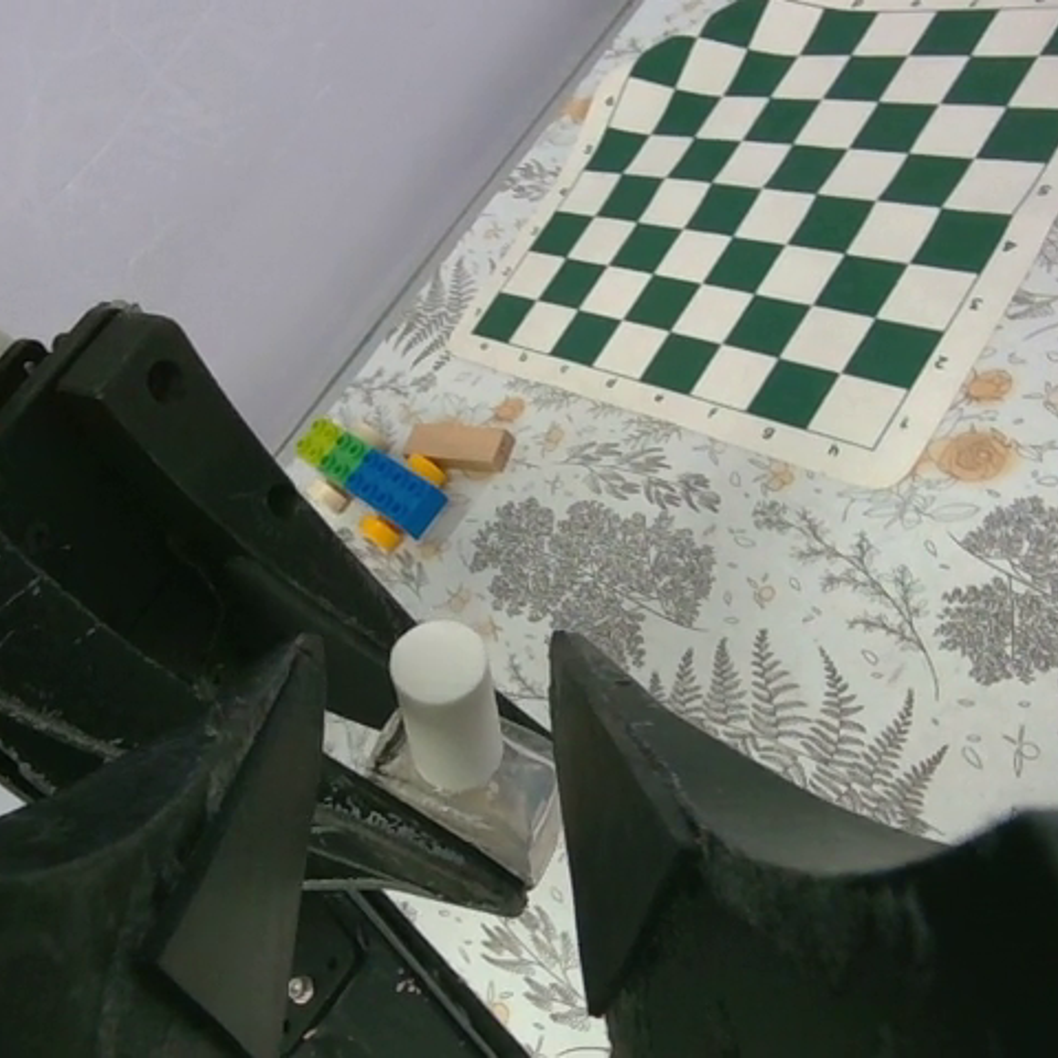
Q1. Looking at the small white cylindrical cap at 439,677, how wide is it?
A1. Approximately 15 millimetres.

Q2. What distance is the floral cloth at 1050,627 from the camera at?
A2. Approximately 397 millimetres.

